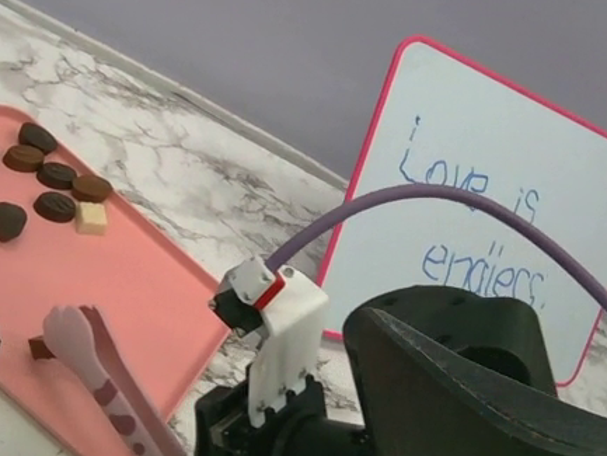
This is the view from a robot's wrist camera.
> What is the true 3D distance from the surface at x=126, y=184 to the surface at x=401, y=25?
Roughly 366 mm.
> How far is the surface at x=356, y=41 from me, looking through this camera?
736 mm, roughly.
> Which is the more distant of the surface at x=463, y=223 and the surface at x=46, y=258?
I think the surface at x=463, y=223.
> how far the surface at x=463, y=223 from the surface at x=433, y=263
approx 52 mm
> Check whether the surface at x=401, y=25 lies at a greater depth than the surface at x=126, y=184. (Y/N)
Y
